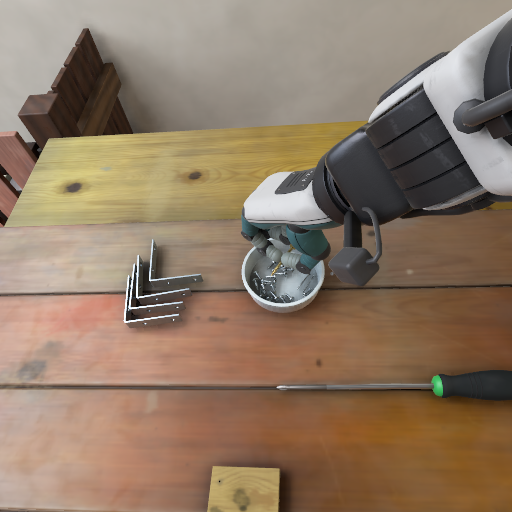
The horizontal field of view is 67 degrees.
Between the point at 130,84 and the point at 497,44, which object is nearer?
the point at 497,44

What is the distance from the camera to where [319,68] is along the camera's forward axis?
1.353 meters

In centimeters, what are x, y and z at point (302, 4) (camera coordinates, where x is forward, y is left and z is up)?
(118.6, -14.3, 77.6)

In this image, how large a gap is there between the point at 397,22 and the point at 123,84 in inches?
38.12

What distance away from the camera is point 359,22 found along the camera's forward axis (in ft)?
4.015

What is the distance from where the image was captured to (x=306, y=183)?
318 mm

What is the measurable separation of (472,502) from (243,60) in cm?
136.5

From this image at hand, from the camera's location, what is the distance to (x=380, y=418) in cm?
37.0

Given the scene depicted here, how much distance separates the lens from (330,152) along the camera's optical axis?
0.869 feet

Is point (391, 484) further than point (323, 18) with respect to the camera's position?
No

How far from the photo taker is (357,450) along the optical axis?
35.6 cm

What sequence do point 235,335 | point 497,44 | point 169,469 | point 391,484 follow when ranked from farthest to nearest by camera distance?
point 235,335, point 169,469, point 391,484, point 497,44

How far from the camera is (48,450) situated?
381 mm

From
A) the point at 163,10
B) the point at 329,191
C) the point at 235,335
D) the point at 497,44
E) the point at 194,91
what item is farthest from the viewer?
the point at 194,91

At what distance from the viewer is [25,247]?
1.745ft

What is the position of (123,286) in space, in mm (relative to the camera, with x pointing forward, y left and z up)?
(481, 166, -38)

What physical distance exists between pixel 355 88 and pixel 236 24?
480 mm

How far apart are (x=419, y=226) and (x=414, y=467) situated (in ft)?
0.915

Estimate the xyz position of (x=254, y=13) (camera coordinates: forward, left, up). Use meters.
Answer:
(1.211, 0.005, 0.764)

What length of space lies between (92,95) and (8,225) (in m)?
0.713

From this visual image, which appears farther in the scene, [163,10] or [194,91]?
[194,91]

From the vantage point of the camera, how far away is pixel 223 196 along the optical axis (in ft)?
2.260

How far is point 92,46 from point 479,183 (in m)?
1.410
